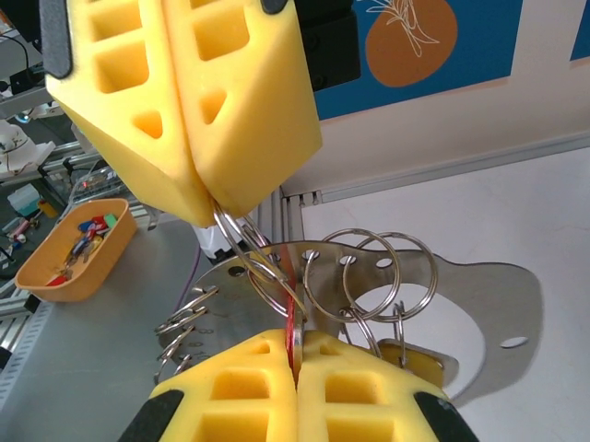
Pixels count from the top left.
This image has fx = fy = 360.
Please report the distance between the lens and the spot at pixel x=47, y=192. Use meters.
Roughly 1.574 meters.
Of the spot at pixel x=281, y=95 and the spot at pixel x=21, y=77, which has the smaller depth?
The closer one is the spot at pixel x=281, y=95.
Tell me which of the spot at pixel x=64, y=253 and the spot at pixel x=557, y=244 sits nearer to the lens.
The spot at pixel x=557, y=244 is closest.
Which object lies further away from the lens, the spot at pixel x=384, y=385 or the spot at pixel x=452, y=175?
The farther one is the spot at pixel x=452, y=175.
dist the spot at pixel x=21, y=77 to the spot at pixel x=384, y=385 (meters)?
Around 0.951 meters.
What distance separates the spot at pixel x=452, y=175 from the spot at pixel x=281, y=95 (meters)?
Straight line: 0.742 meters.
